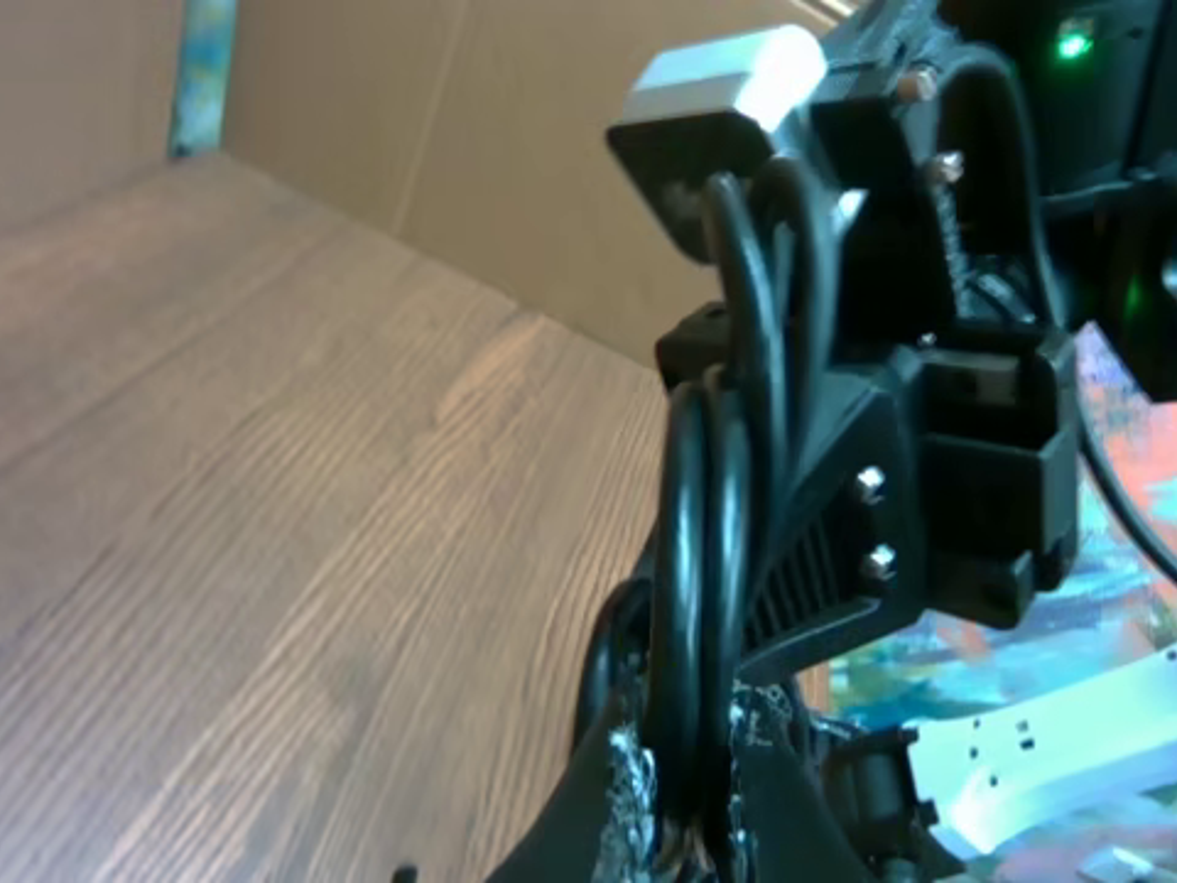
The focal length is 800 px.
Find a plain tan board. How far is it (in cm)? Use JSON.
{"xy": [339, 62], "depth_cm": 81.3}
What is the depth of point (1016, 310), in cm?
20.6
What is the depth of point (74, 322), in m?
0.624
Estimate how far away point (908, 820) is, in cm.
42.9
